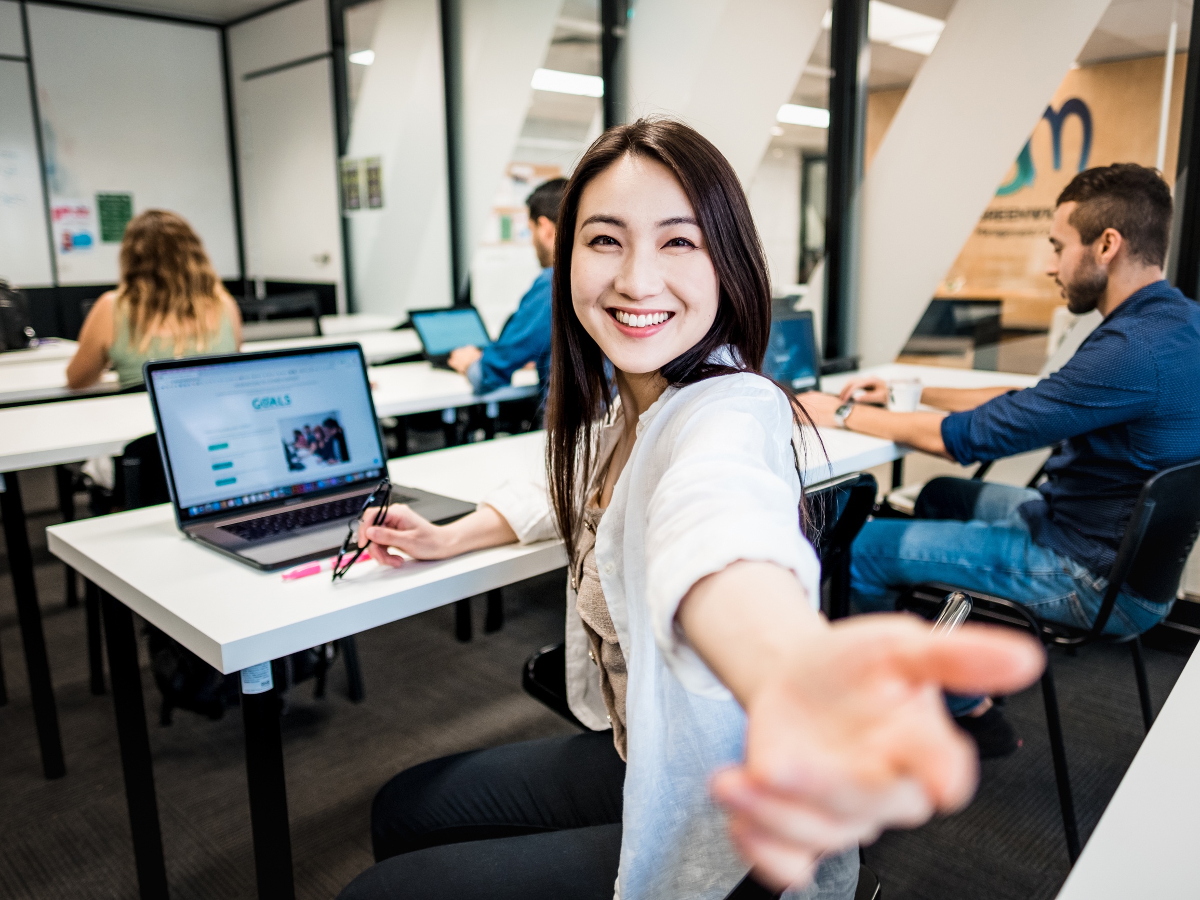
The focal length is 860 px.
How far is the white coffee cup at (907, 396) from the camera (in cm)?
231.4
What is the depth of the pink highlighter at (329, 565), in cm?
127.7
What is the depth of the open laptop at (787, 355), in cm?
267.8
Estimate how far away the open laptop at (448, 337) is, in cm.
339.6
